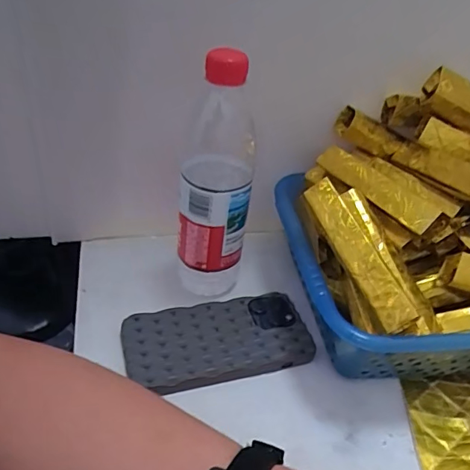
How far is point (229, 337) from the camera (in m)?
0.415
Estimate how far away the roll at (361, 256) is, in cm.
36.7
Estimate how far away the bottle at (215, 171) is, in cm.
42.2
